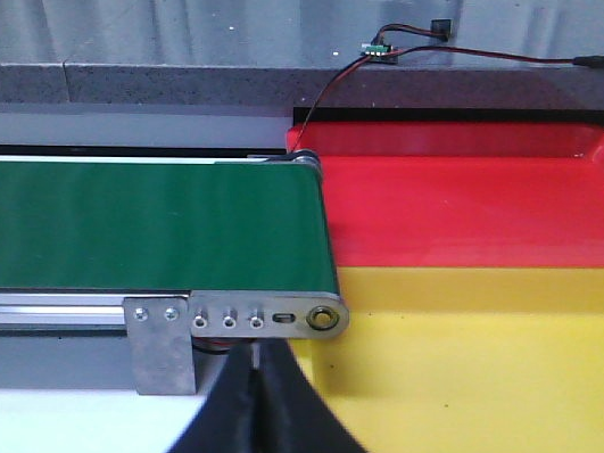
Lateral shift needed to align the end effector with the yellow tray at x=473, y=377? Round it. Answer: 12 centimeters to the right
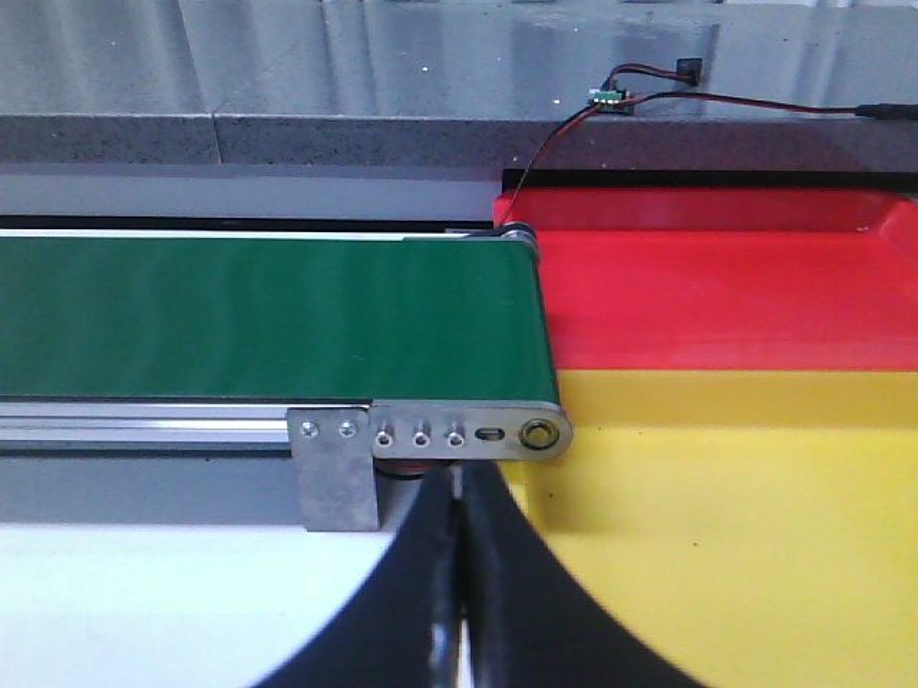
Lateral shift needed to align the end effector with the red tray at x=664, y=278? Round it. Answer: 15 centimeters to the right
